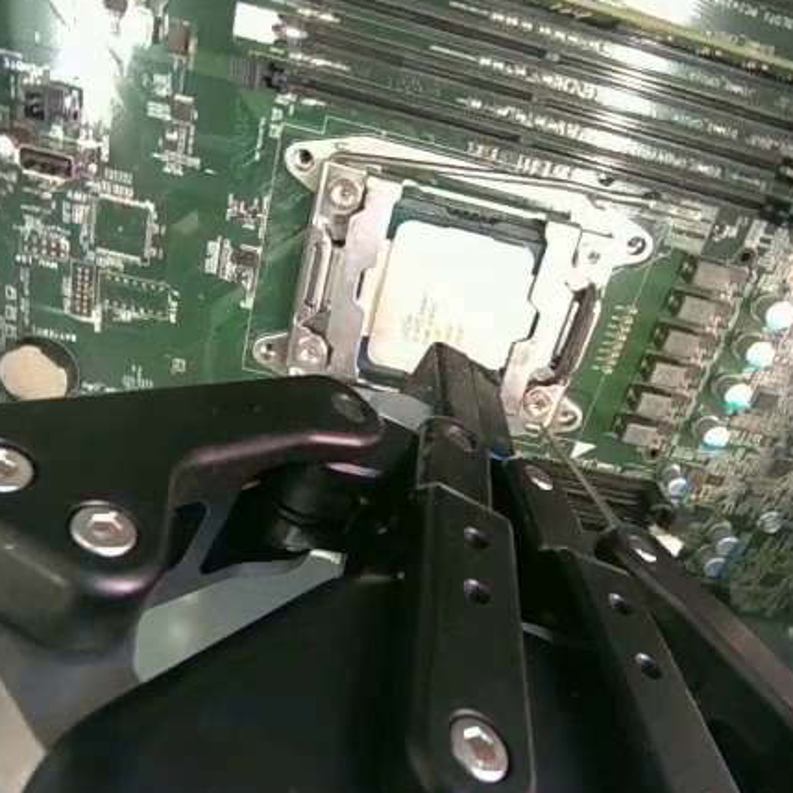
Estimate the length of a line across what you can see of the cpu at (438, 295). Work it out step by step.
Real size: about 4.7 cm
Edges: (363, 295), (529, 295)
Apparent size = 529 - 363 = 166 px
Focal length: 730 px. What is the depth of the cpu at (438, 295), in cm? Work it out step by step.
Depth = focal length * real size / apparent size = 730 * 4.7 / 166 = 20.7 cm
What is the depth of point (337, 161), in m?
0.191
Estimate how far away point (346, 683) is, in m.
0.072
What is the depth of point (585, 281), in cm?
20.9
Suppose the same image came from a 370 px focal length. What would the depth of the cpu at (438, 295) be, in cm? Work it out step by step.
Depth = focal length * real size / apparent size = 370 * 4.7 / 166 = 10.5 cm
